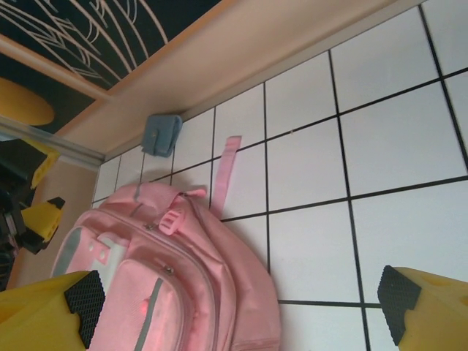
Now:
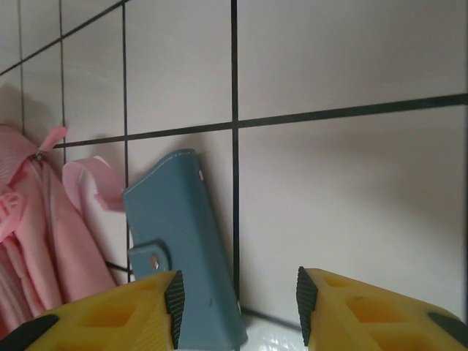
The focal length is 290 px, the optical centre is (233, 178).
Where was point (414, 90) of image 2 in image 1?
[444, 175]
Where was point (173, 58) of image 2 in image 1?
[304, 167]
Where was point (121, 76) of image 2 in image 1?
[263, 178]
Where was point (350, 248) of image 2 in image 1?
[430, 252]
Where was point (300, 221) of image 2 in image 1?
[398, 243]
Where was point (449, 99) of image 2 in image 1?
[460, 178]
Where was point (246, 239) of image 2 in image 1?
[364, 259]
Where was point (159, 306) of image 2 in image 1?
on the gripper
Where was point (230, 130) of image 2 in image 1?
[346, 201]
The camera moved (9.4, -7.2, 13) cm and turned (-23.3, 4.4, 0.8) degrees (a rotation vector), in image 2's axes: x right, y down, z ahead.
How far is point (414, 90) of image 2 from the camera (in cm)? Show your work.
Same point in image 1: (444, 175)
Lens distortion: small
Corrected for the turn = (444, 175) rotated by (23.3, -4.4, -0.8) degrees = (428, 50)
Shift in y = 50 - 90 = -40 px
Pixels from centre = 50 - 178 = -128 px
Depth = (focal length * move down - pixels from centre * move ahead) / shift = (290 * (-7.2) - (-128) * 13) / (-40) = (-2088 - (-1664)) / (-40) = -424 / (-40) = 10.6 cm
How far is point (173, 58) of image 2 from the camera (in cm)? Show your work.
Same point in image 1: (304, 167)
Lens distortion: small
Corrected for the turn = (304, 167) rotated by (23.3, -4.4, -0.8) degrees = (286, 40)
Shift in x = 286 - 173 = 113 px
Pixels from centre = 286 - 233 = 53 px
Depth = (focal length * move right - pixels from centre * move ahead) / shift = (290 * 9.4 - 53 * 13) / 113 = (2726 - 689) / 113 = 2037 / 113 = 18.0 cm
